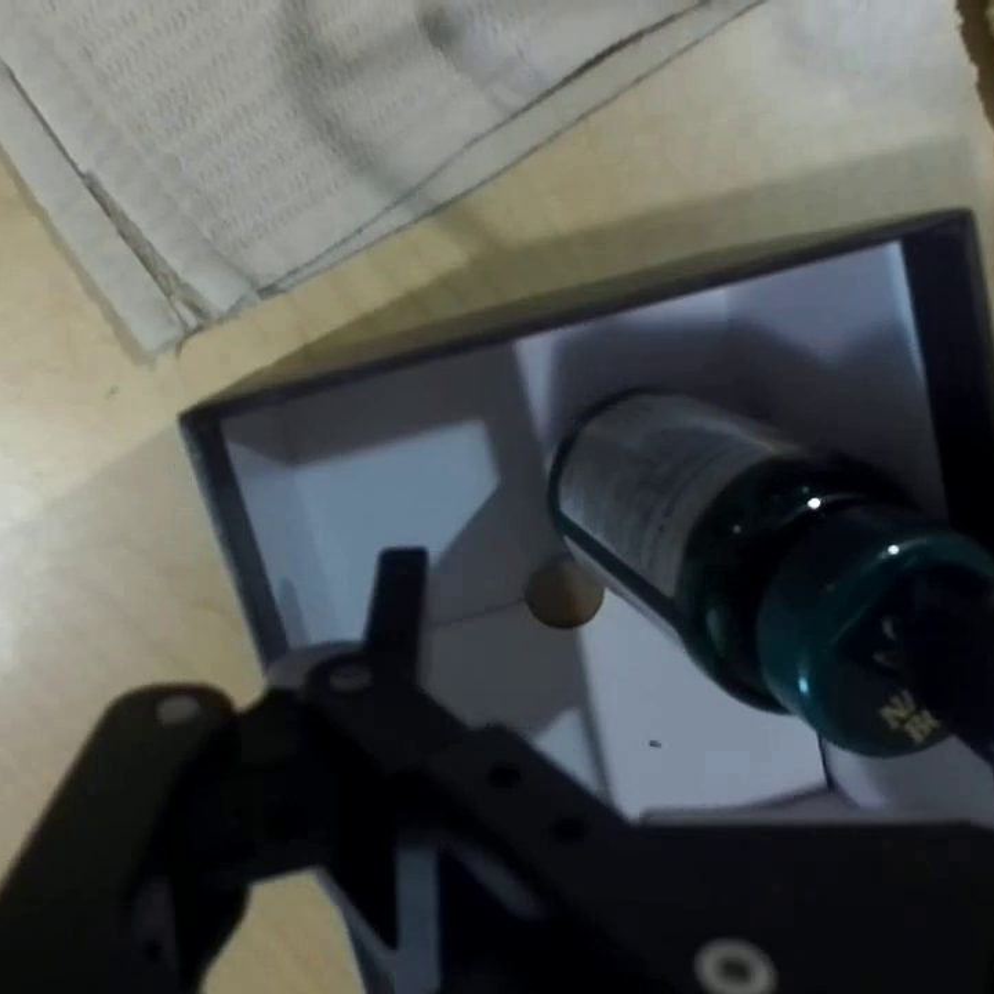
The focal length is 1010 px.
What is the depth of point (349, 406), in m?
0.244
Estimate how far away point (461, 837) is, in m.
0.089
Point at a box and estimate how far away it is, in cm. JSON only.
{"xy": [365, 457], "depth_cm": 24.7}
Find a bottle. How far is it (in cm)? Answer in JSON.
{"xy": [757, 540], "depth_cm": 16.6}
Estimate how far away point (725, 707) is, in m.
0.270
